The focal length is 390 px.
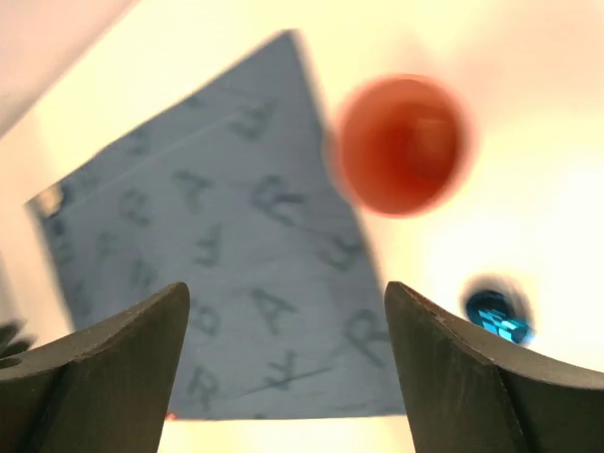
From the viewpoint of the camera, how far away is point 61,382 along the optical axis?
0.065 metres

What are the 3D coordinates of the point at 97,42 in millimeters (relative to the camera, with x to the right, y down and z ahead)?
(-284, -256, 536)

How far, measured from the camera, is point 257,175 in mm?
440

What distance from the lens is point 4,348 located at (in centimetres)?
48.1

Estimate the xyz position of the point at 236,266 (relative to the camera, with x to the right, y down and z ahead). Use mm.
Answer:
(-80, 49, 474)

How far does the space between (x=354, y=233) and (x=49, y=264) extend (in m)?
0.582

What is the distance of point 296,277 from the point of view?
1.431ft

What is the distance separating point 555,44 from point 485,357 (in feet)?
1.031

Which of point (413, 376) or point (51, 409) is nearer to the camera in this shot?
point (51, 409)

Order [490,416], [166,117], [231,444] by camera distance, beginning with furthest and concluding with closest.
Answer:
[231,444], [166,117], [490,416]

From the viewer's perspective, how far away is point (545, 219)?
317 mm

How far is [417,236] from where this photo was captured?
1.207 feet

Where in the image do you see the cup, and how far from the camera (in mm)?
[403,145], 335 mm

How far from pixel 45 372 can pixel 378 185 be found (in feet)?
0.801

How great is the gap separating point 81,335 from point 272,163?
13.90 inches

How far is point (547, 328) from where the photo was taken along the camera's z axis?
1.077ft

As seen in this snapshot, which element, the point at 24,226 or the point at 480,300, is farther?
the point at 24,226

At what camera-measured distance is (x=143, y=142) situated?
51.8 cm
